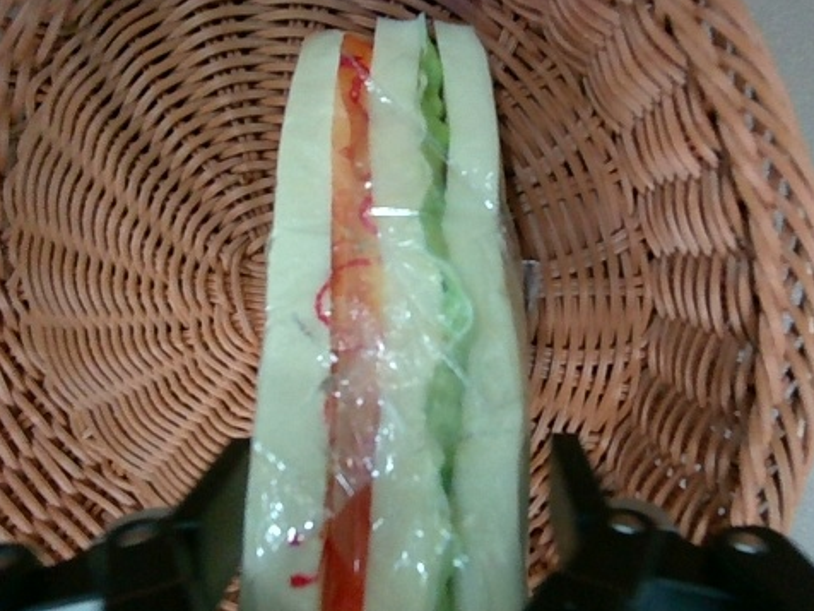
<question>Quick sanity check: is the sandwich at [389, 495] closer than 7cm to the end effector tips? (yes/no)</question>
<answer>yes</answer>
